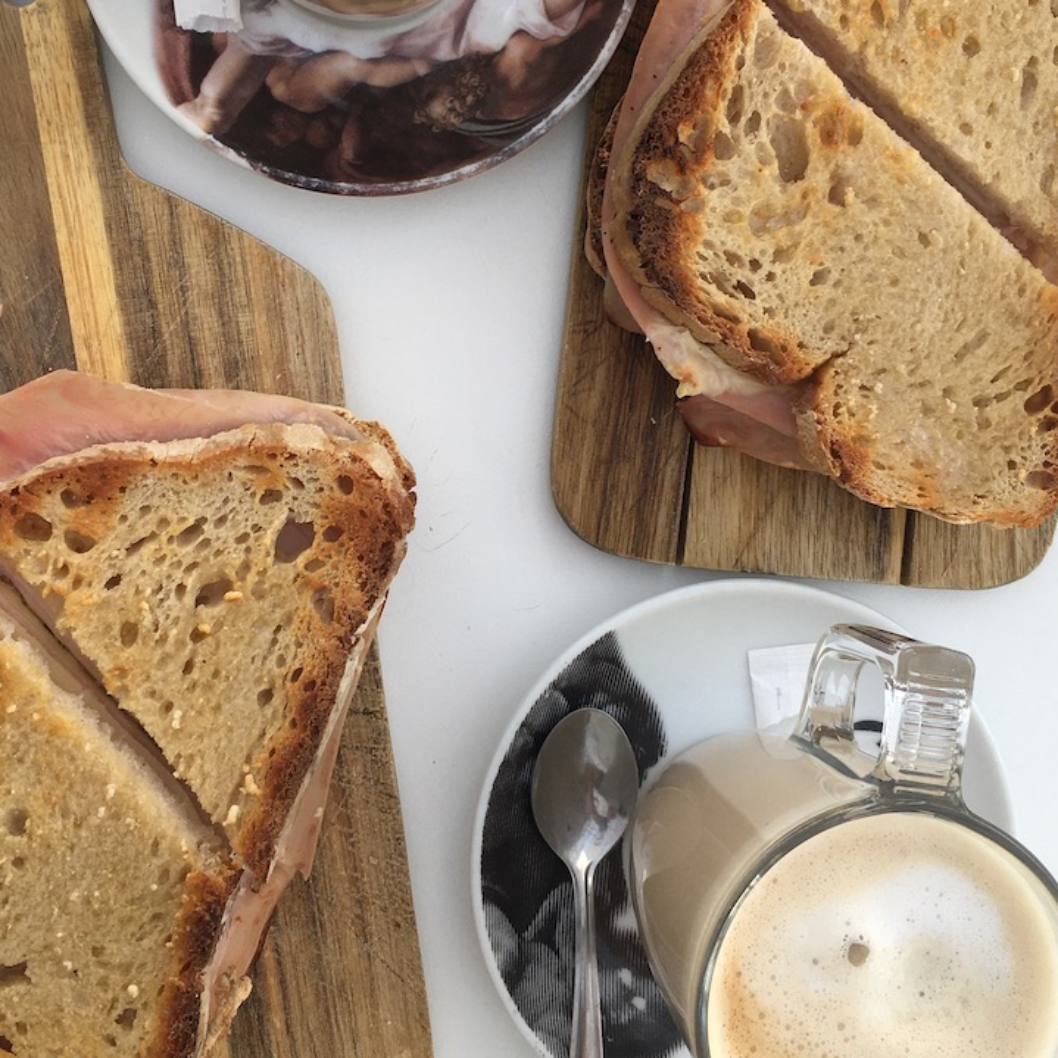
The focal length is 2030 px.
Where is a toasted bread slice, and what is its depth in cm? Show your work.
Location: (845, 281)
Edge pixels: (661, 84), (1052, 506)
Span in pixels = √((1052 - 661)² + (506 - 84)²) = 575 px
Physical span ≈ 13.8 cm
Distance = focal length · physical span / span in pixels = 2030 · 13.8 / 575 = 48.7 cm
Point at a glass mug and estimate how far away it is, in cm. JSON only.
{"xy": [861, 943], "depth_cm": 44.8}
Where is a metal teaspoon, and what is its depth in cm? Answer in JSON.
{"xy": [581, 838], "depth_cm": 48.5}
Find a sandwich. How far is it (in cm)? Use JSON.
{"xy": [883, 155], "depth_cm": 48.4}
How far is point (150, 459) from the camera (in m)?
0.463
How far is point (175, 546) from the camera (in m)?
0.469
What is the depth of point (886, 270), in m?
0.488
